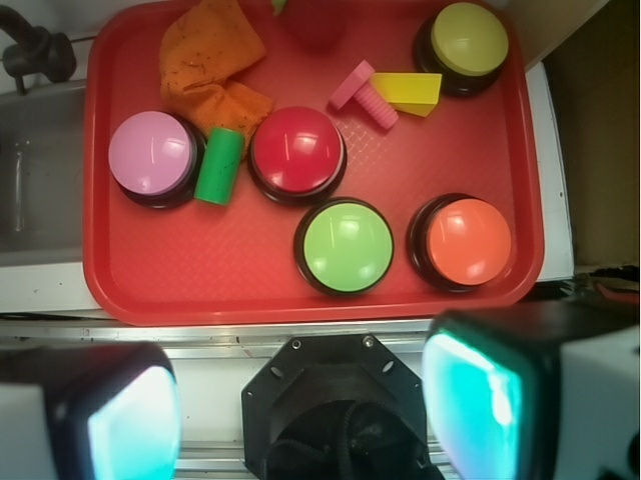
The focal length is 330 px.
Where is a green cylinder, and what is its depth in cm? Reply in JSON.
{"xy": [218, 166], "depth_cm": 26.1}
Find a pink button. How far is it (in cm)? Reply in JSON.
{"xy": [151, 156], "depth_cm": 26.3}
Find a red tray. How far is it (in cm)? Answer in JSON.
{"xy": [200, 280], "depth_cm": 28.7}
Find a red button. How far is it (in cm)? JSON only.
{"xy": [298, 153], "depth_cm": 26.2}
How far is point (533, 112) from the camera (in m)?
0.315
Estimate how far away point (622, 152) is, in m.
0.258
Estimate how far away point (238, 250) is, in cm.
29.0
